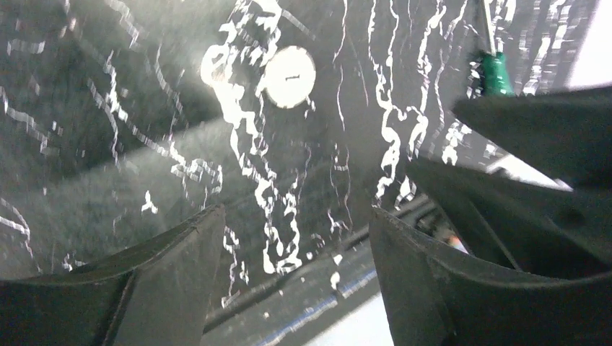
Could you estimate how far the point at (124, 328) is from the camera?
6.8 cm.
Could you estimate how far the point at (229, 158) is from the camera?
22.0 cm.
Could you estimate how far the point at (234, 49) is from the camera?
18.9 cm.
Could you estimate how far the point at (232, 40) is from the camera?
18.5 cm.
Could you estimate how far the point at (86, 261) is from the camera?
19.7 cm.
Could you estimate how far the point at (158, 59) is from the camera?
16.9 cm.
